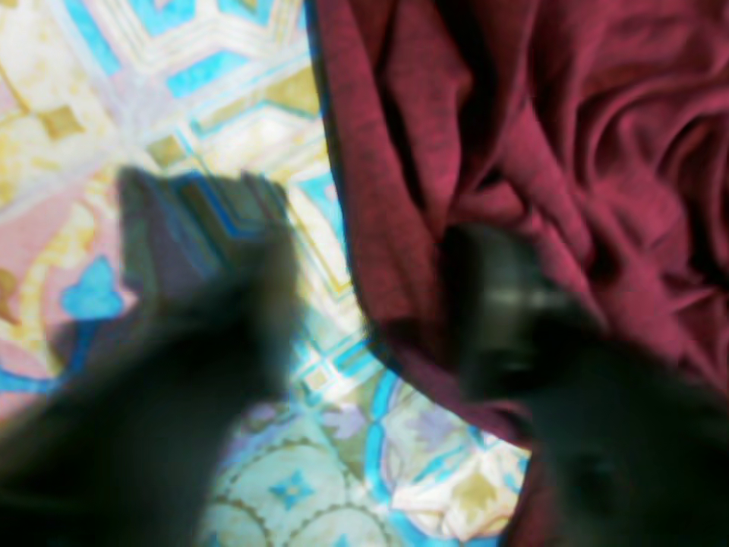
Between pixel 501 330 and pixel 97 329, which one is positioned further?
pixel 97 329

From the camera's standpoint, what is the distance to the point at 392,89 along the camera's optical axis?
0.10 meters

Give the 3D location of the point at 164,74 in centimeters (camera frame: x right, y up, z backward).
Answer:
(-4.8, 4.8, -10.3)

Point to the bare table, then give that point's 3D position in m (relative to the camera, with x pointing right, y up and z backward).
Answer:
[38, 114], at (-0.076, 0.037, -0.101)

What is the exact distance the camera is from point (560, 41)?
0.338ft

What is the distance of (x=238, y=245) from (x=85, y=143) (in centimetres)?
4.2

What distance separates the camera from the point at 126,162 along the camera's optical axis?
0.10 m

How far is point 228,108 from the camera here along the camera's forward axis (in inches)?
4.14

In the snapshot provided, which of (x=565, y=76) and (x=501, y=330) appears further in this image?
(x=565, y=76)

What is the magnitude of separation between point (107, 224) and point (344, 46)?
0.07 m

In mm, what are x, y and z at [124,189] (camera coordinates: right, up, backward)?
(-58, 20, -105)

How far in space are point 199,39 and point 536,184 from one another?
0.09 metres

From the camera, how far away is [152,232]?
10.6 cm

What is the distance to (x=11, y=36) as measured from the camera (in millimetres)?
99

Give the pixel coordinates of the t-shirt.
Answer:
(661,152)

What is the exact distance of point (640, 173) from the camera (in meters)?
0.11

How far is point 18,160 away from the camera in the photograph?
10.1 centimetres

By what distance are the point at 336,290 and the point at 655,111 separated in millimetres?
102
